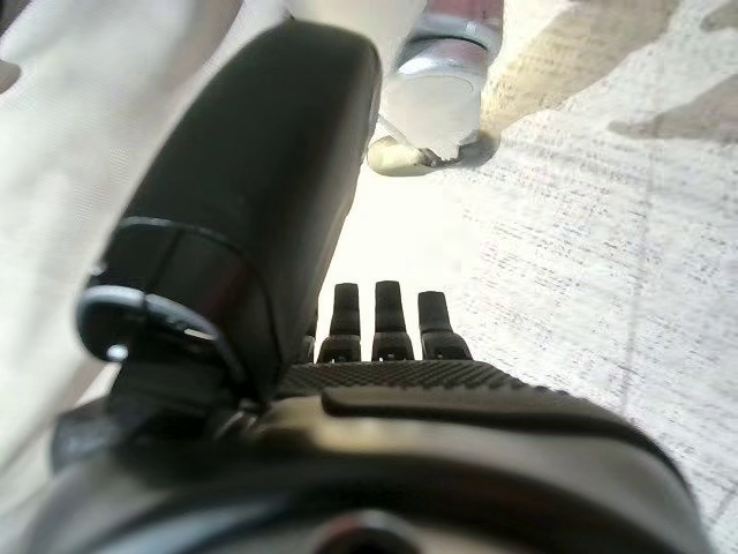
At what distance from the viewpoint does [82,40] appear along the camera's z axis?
372 millimetres

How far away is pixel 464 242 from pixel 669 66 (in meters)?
0.34

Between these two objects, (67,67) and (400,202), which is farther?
(400,202)

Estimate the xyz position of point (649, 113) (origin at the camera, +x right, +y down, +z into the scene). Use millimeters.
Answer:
(409, -212, 459)

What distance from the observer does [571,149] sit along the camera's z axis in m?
0.50

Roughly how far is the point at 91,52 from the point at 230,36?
0.487ft

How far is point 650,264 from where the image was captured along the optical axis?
1.527 feet

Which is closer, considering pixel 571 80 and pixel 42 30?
pixel 42 30

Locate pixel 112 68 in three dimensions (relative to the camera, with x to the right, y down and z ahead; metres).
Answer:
(-0.249, -0.225, 0.384)

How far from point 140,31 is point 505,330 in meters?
0.62

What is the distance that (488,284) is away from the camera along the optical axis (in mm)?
563

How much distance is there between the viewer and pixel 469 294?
1.892 ft

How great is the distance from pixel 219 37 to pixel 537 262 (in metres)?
0.52

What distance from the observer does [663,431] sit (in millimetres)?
469

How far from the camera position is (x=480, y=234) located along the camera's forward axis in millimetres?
564

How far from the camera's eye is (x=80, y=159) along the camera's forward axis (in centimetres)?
41.6

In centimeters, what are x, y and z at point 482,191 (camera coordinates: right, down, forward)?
(22.8, -13.3, 56.0)

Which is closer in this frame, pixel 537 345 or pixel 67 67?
pixel 67 67

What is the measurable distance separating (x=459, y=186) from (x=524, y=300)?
0.21m

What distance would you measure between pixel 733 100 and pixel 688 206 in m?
0.13

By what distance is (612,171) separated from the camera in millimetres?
481
